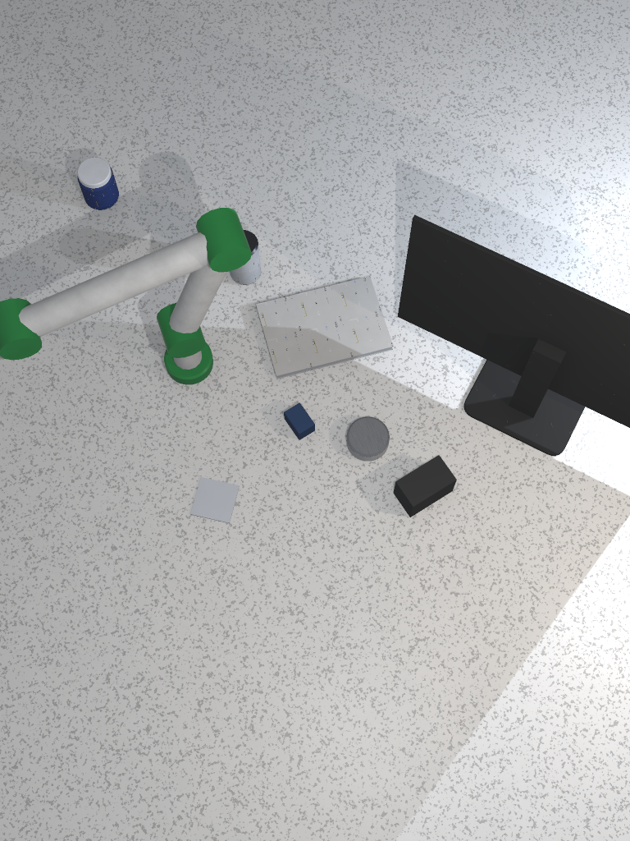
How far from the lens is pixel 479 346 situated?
214.7cm

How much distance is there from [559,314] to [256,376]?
66.7 cm

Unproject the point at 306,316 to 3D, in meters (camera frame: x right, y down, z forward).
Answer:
(-0.018, -0.216, 2.311)

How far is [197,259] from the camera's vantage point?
1.879 m

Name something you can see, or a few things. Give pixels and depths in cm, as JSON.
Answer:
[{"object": "block", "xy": [424, 485], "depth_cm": 211.8}, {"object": "tile", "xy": [215, 500], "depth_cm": 218.1}]

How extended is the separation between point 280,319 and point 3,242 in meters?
0.631

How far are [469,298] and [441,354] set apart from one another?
0.306 m

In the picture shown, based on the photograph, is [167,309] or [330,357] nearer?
[167,309]

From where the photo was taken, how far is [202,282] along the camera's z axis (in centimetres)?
196.1

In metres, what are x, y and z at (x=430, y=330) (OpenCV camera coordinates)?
(0.228, -0.177, 2.192)

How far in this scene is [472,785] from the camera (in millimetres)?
1992

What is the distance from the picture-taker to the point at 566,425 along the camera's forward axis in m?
2.230

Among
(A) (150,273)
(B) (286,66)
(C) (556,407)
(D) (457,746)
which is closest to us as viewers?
(A) (150,273)

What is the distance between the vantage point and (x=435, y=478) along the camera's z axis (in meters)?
2.124

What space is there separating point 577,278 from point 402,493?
63.6cm

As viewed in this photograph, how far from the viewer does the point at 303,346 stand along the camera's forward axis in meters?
2.287

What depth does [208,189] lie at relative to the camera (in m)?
2.442

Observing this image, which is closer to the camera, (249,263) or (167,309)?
(167,309)
